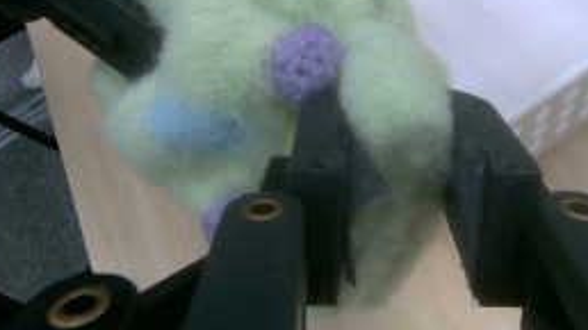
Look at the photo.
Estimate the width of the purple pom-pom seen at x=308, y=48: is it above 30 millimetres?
nope
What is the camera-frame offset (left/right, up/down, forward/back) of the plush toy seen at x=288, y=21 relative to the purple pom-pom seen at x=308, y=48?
left by 4 millimetres, up by 6 millimetres, forward by 6 millimetres
